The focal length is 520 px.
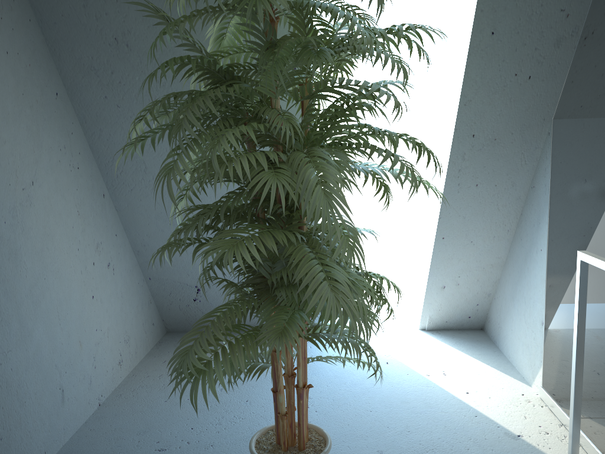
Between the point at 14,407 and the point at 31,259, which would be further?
the point at 31,259

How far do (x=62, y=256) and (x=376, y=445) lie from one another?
1.60 m

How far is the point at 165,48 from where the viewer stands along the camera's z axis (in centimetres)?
223

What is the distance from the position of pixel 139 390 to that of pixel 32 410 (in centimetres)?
79

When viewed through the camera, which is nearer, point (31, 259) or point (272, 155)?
point (272, 155)

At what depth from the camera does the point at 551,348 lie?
2.48 metres

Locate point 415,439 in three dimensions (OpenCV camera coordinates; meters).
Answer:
(0.49, 0.92, 2.27)

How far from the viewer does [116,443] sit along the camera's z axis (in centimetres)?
231

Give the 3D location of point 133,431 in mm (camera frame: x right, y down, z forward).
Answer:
(-775, 938, 2400)

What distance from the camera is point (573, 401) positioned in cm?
198

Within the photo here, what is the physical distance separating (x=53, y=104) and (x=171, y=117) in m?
0.71

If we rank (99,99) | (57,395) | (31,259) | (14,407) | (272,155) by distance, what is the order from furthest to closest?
(99,99)
(57,395)
(31,259)
(14,407)
(272,155)

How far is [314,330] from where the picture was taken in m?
1.69

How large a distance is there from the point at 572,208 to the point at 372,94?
126 cm

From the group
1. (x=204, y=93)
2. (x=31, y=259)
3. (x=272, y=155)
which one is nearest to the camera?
(x=272, y=155)

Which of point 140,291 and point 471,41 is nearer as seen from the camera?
point 471,41

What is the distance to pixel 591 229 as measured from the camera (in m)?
2.07

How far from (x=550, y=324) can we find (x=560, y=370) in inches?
8.4

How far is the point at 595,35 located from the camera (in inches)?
79.2

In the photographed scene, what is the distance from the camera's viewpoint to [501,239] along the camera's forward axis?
2990 mm

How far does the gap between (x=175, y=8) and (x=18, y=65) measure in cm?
65

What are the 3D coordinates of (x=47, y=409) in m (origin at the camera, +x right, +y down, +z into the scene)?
(-1.06, 0.76, 2.18)

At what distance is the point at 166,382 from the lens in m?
2.92
